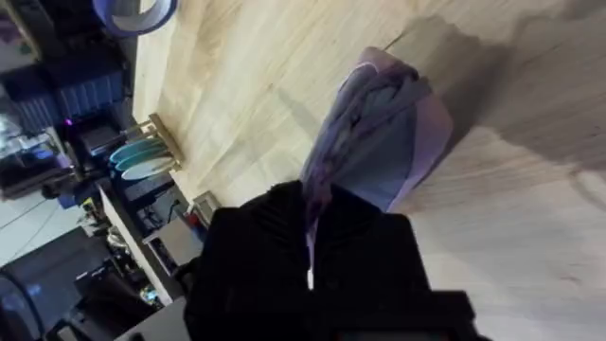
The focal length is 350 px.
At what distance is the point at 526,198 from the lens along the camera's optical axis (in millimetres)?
241

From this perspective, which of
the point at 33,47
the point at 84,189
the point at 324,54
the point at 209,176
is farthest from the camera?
the point at 84,189

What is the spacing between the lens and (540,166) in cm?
22.4

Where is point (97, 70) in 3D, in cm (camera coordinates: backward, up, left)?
(-348.6, 95.5, 211.0)

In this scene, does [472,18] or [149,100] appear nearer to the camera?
[472,18]

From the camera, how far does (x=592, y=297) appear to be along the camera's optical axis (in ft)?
0.797

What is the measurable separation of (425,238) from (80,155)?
19.089 ft

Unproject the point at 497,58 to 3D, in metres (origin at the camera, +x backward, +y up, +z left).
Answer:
(-0.211, 0.065, -0.116)

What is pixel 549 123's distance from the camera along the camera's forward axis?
0.682 feet

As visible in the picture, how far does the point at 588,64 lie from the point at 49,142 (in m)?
5.680

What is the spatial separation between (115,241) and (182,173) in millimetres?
1866

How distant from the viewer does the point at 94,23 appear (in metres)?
3.488

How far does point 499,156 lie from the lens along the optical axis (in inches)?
9.48

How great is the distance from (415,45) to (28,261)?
21.691ft

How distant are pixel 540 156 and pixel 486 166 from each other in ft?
0.121

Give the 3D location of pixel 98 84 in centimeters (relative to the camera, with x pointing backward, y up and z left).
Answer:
(-354.3, 82.4, 212.5)

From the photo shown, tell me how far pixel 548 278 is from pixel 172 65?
568 mm

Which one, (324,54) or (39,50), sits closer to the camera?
(324,54)

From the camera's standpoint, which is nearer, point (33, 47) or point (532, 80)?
point (532, 80)

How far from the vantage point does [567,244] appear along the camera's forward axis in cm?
23.7

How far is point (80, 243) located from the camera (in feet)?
17.888

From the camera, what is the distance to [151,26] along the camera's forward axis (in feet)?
1.565

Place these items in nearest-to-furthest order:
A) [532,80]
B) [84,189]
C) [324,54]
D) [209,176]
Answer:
[532,80]
[324,54]
[209,176]
[84,189]
